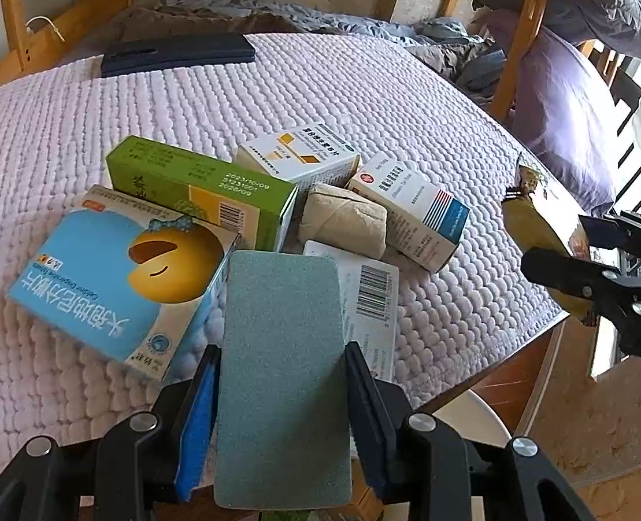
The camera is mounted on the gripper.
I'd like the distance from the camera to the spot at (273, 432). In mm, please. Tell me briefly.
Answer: Maybe 96 mm.
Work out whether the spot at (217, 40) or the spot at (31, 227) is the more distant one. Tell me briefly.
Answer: That would be the spot at (217, 40).
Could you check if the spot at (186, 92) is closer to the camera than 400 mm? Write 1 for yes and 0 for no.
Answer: 1
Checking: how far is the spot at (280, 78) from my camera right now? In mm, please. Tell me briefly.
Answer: The depth is 355 mm.
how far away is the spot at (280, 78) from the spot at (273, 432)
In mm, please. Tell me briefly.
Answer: They're about 360 mm apart.
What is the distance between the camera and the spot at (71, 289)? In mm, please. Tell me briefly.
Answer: 123 mm.
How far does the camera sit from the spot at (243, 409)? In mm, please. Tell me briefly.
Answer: The spot at (243, 409) sits about 98 mm away.
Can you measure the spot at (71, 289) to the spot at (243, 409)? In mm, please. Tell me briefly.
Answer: About 90 mm.
